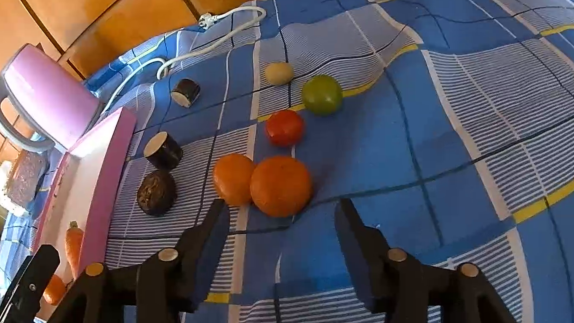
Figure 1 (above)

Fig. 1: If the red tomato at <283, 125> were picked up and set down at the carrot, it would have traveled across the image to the left.
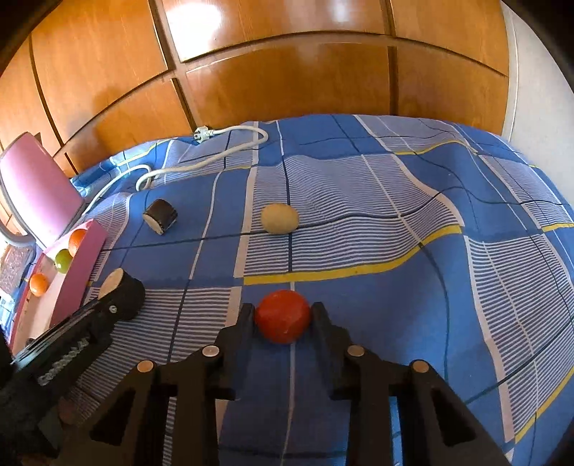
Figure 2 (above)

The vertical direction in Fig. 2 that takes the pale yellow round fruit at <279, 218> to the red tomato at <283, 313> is down.
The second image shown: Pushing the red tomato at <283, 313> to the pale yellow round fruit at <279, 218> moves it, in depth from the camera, farther
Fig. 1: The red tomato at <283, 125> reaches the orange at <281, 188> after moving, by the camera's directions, 0 cm left, 4 cm down and 5 cm back.
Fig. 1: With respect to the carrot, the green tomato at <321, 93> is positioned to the right in the frame.
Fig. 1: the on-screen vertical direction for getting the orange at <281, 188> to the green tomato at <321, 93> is up
